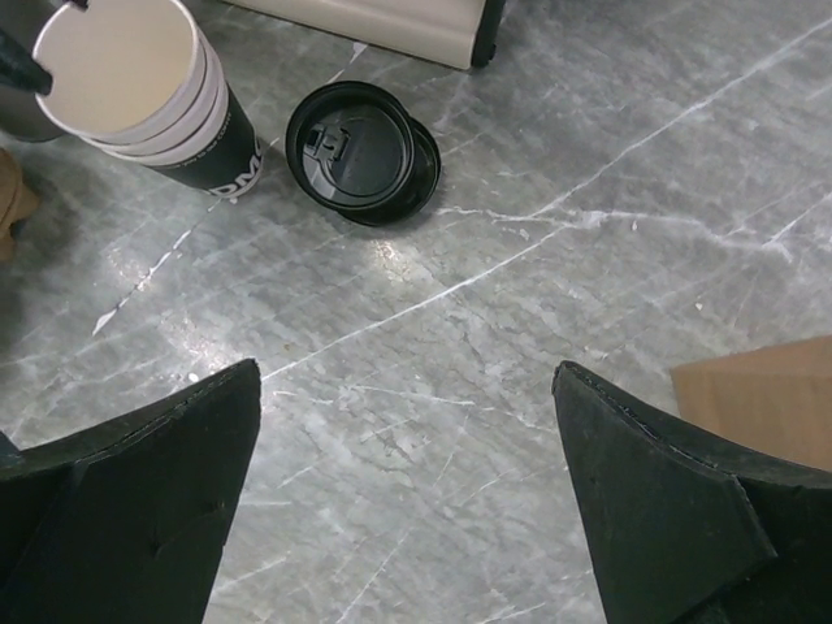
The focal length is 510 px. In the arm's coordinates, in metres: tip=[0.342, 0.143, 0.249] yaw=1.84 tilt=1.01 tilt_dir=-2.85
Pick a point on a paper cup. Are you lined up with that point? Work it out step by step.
Paper cup: at (125, 59)
Where the gripper would land if lowered straight down: (435, 375)
Offset right in the picture ≈ -0.161 m
Offset up in the picture ≈ 0.168 m
Picture right, in the arm's axes = (cos(yaw), sin(yaw)) = (cos(1.84), sin(1.84)) = (-0.266, 0.964)
Picture up, in the arm's axes = (-sin(yaw), cos(yaw)) = (-0.964, -0.266)
Move = offset right * picture right + offset up * picture up = -0.161 * (-0.266, 0.964) + 0.168 * (-0.964, -0.266) = (-0.119, -0.200) m
New position = tip + move = (0.342, 0.143) + (-0.119, -0.200) = (0.223, -0.057) m
Length of the move = sqrt((-0.119)^2 + (-0.200)^2) = 0.233 m
Lined up (within 0.02 m)? 0.233 >= 0.02, so no
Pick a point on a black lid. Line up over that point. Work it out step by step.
Black lid: at (356, 150)
Where the gripper would land if lowered straight down: (435, 375)
Offset right in the picture ≈ -0.055 m
Offset up in the picture ≈ 0.161 m
Picture right, in the arm's axes = (cos(yaw), sin(yaw)) = (cos(1.84), sin(1.84)) = (-0.266, 0.964)
Picture up, in the arm's axes = (-sin(yaw), cos(yaw)) = (-0.964, -0.266)
Move = offset right * picture right + offset up * picture up = -0.055 * (-0.266, 0.964) + 0.161 * (-0.964, -0.266) = (-0.141, -0.096) m
New position = tip + move = (0.342, 0.143) + (-0.141, -0.096) = (0.201, 0.047) m
Length of the move = sqrt((-0.141)^2 + (-0.096)^2) = 0.171 m
Lined up before the move (within 0.02 m)? 0.171 >= 0.02, so no
